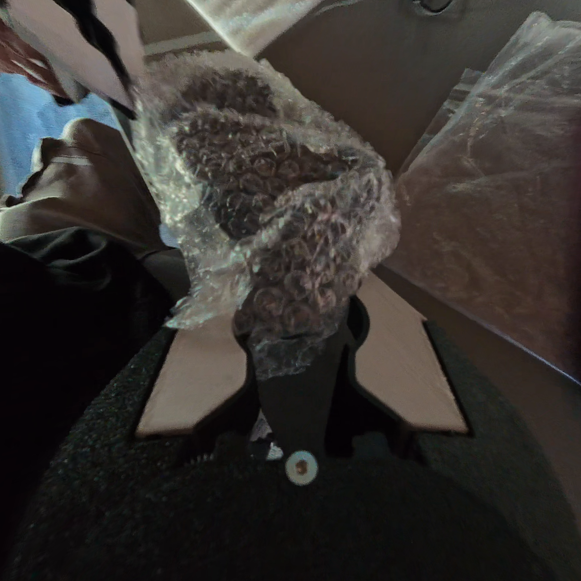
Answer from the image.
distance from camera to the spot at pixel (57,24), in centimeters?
~14.6 cm
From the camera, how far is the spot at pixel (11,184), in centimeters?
~164.4 cm
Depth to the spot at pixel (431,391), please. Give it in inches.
~2.7 in
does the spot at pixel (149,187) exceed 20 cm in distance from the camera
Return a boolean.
false
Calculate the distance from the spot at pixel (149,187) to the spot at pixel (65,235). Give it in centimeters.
~31.6 cm
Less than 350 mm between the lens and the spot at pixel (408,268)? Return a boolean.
true
